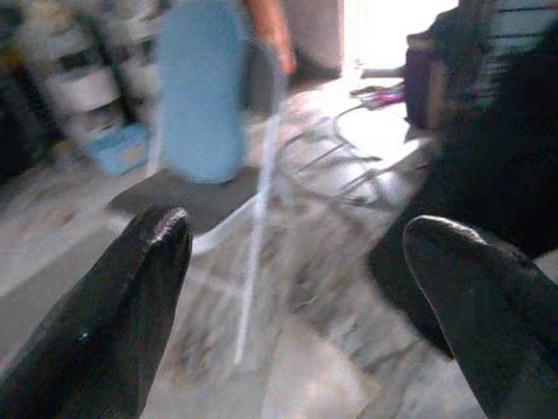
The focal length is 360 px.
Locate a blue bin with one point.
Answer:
(122, 148)

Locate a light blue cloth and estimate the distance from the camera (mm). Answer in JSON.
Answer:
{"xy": [200, 97], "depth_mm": 868}

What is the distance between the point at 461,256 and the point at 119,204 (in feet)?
3.110

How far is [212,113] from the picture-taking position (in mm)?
872

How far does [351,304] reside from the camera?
3.541 ft

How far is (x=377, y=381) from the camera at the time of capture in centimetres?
88.0

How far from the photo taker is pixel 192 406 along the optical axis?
2.899 ft

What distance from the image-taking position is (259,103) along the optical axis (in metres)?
0.873

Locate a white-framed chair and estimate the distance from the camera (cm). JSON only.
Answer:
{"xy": [182, 196], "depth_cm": 90.4}

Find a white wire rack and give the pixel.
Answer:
(357, 166)

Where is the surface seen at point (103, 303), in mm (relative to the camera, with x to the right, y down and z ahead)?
(-30, 16, 60)

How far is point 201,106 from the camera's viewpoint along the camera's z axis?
87.4 centimetres

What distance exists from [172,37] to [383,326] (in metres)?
0.942

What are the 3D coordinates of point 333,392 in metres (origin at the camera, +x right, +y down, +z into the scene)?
(0.123, 0.451, 0.870)

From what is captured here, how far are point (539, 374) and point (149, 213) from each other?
85 millimetres

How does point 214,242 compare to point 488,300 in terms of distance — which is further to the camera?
point 214,242

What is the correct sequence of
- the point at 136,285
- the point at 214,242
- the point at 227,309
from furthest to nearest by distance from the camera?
1. the point at 227,309
2. the point at 214,242
3. the point at 136,285

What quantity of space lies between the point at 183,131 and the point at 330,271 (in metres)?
0.651

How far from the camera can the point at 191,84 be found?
34.14 inches

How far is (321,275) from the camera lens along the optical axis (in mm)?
1189

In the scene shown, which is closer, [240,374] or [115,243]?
[115,243]
